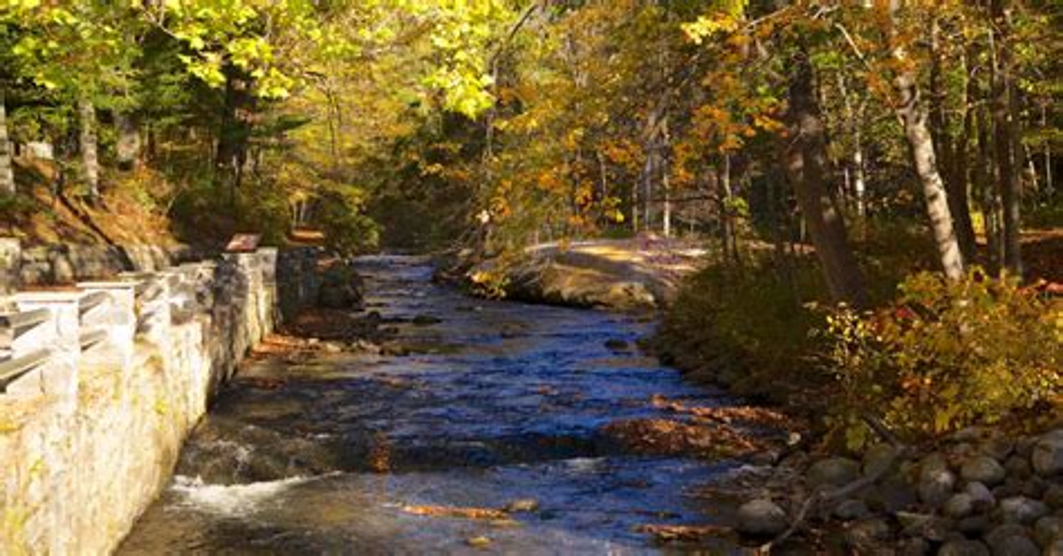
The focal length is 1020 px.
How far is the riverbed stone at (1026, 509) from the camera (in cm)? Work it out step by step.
Endpoints: (998, 509), (1047, 509)
Actual size: about 38.0 cm
Size in pixels = 1047 - 998 = 49 px
Distance = focal length * actual size / size in pixels = 1020 * 38.0 / 49 = 791.0 cm
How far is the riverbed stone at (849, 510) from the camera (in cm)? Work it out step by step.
Endpoints: (833, 511), (867, 507)
Actual size: about 31.0 cm
Size in pixels = sqrt((867 - 833)^2 + (511 - 507)^2) = 34 px
Distance = focal length * actual size / size in pixels = 1020 * 31.0 / 34 = 930.0 cm
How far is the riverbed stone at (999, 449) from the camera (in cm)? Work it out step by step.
Endpoints: (978, 447), (1015, 447)
Actual size: about 32.0 cm
Size in pixels = 1015 - 978 = 37 px
Distance = focal length * actual size / size in pixels = 1020 * 32.0 / 37 = 882.2 cm
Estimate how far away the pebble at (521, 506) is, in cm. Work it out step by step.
Endpoints: (504, 506), (539, 504)
Actual size: about 33.9 cm
Size in pixels = sqrt((539 - 504)^2 + (506 - 504)^2) = 35 px
Distance = focal length * actual size / size in pixels = 1020 * 33.9 / 35 = 987.9 cm
